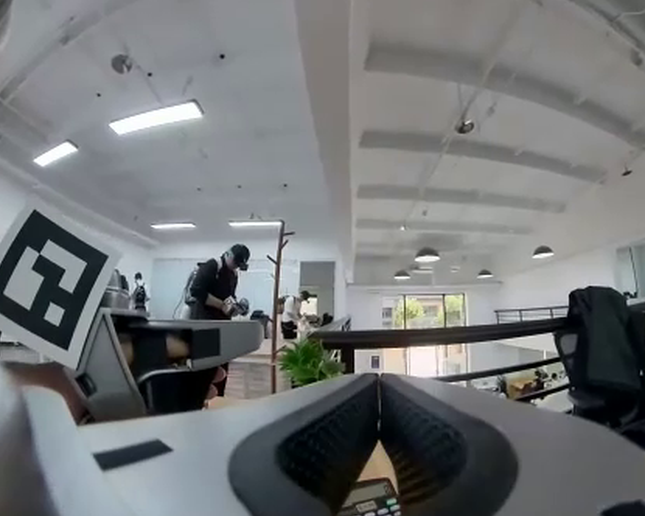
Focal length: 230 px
Q: Need to know the nearer one: the spot at pixel (372, 123) or the spot at pixel (275, 146).
A: spot at pixel (372, 123)
Q: Please report the distance between the lens and the spot at pixel (477, 221). (Unit: m) Digits only.
A: 5.33
Q: Range to the spot at pixel (294, 168)? (Unit: m) Digits only.
A: 4.43
